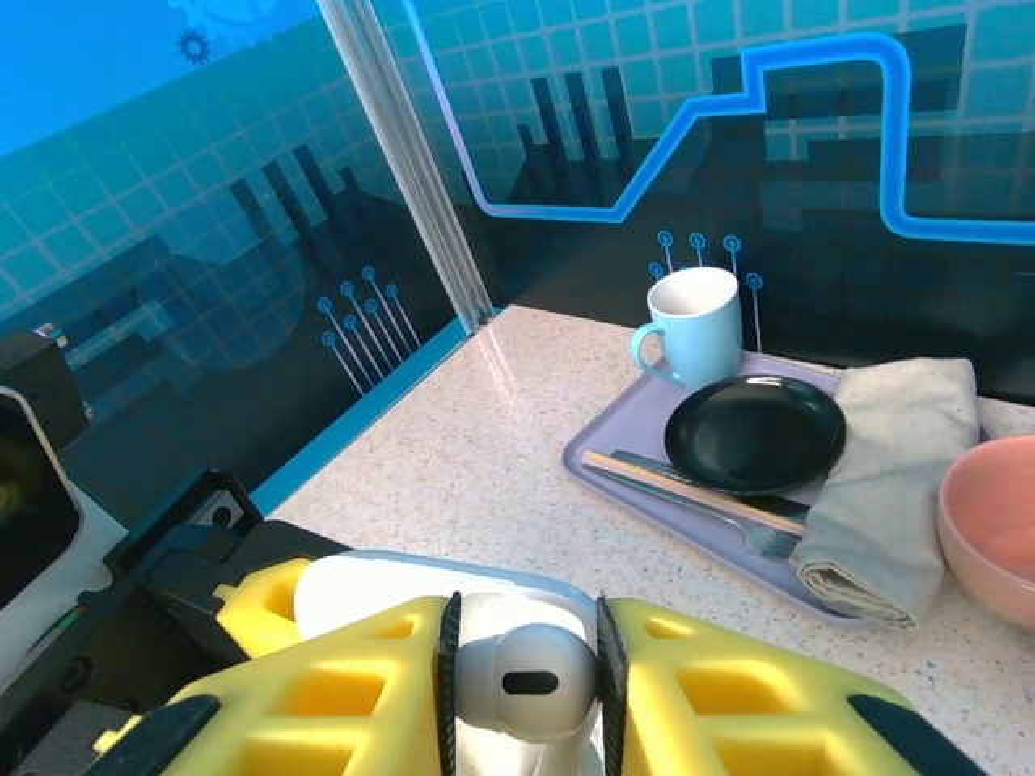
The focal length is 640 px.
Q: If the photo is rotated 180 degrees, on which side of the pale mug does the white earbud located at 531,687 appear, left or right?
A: right
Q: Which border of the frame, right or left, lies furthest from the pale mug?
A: left
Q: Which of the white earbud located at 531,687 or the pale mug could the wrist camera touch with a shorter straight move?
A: the white earbud
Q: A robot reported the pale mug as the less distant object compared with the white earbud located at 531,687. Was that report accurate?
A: no
